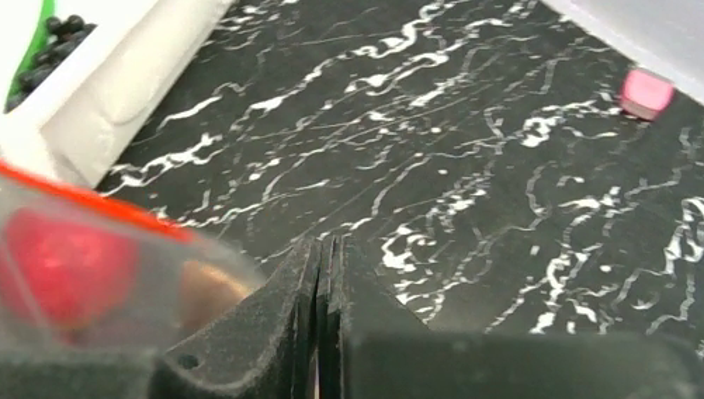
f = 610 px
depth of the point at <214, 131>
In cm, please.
52.7
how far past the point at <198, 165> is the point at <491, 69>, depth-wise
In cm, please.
11.2
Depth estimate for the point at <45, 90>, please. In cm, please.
34.3
